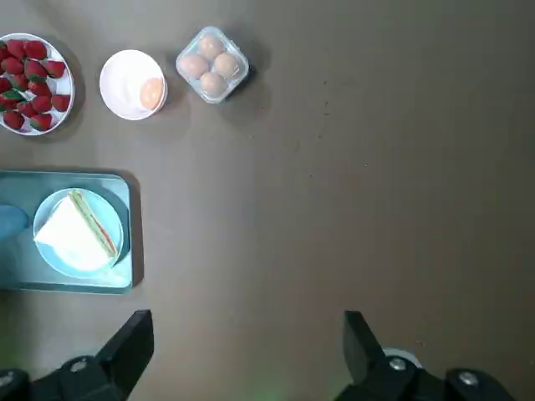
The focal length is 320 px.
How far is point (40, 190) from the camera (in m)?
0.649
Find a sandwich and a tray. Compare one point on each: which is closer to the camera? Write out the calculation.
Sandwich: pixel (73, 231), depth ≈ 60.5 cm
Tray: pixel (25, 271), depth ≈ 68.1 cm
Comparison: 60.5 < 68.1
Closer: sandwich
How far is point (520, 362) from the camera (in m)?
0.649
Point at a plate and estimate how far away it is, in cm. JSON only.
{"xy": [104, 212], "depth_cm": 63.8}
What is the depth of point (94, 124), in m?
0.626
